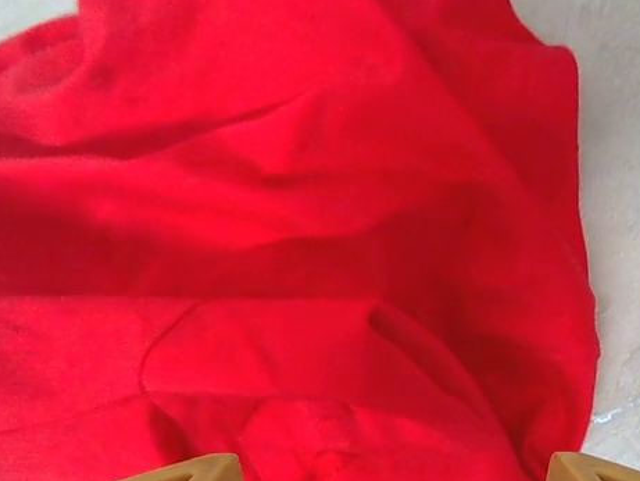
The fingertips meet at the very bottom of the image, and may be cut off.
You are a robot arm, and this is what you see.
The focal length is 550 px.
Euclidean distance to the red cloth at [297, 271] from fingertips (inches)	4
